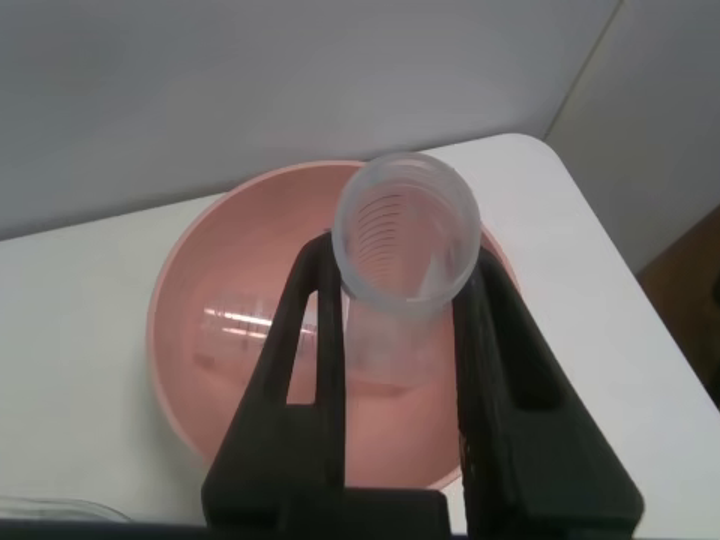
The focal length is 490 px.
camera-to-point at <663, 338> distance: 10.9 inches
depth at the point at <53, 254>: 10.9 inches
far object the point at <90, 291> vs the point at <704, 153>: the point at <704, 153>
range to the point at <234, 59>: 9.0 inches
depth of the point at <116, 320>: 10.3 inches
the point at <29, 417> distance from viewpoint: 9.2 inches
